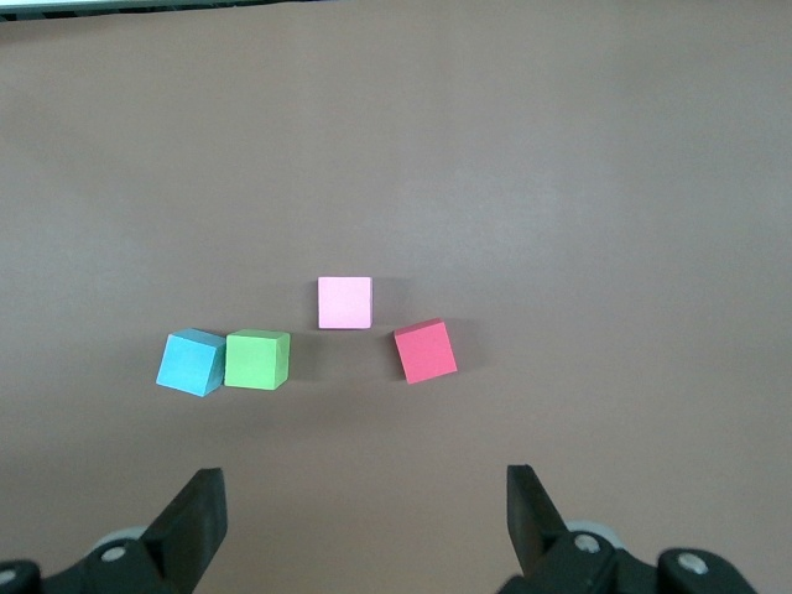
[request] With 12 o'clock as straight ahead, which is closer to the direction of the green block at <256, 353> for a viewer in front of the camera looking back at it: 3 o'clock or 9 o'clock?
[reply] 3 o'clock
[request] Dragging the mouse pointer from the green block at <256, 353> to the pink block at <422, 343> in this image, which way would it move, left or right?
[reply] Right
